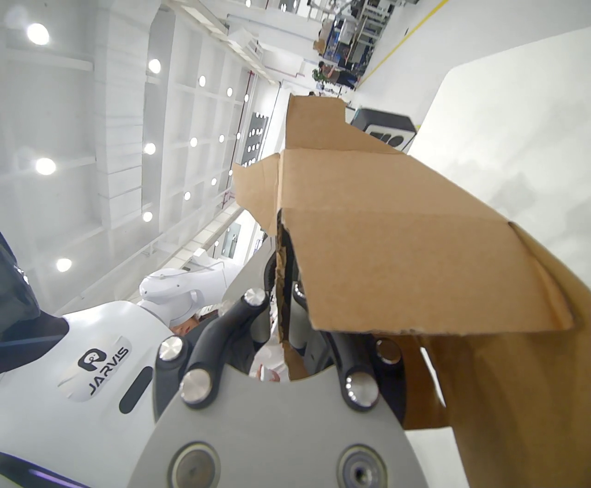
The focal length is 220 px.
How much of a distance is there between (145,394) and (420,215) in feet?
1.43

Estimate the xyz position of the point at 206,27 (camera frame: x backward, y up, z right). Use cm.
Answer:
(-422.5, 411.0, -176.0)

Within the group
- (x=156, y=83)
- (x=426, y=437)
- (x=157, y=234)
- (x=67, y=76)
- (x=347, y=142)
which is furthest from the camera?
(x=157, y=234)

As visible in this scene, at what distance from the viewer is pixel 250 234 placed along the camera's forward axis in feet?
19.60

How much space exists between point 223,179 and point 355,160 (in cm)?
713.6

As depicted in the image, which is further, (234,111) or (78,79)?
(234,111)

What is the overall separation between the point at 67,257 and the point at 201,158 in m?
3.58

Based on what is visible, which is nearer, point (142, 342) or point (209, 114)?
point (142, 342)

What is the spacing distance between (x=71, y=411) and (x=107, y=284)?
5.36 meters

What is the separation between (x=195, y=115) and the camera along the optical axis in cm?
508.3

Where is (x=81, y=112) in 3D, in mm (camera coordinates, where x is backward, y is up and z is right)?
(-3381, 1969, -3545)

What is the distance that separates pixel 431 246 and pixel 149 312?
534 mm

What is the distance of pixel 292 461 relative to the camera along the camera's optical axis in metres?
0.04

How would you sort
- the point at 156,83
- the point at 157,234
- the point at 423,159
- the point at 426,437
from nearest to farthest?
the point at 426,437 < the point at 423,159 < the point at 156,83 < the point at 157,234

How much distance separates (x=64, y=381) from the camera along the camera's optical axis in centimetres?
25.4

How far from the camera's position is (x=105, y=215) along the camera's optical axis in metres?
4.14

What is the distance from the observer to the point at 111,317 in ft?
1.21

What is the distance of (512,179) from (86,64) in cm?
511.1

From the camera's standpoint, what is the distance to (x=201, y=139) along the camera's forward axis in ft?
17.99

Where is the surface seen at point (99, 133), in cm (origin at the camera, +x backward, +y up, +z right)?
(-370.4, 172.1, -346.1)

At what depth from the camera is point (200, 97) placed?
499.0 cm

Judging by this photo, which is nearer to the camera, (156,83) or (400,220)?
(400,220)

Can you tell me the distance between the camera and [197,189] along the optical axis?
236.33 inches
